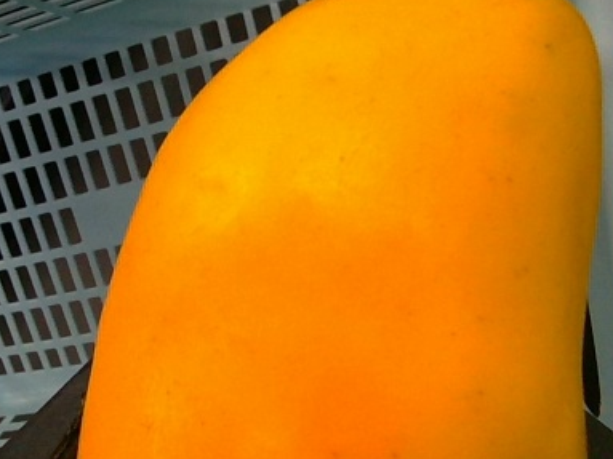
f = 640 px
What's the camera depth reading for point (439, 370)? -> Estimated at 6.3 cm.
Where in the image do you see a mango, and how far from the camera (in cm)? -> (359, 320), 6.4 cm
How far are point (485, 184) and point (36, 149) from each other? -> They're about 31.9 cm apart.
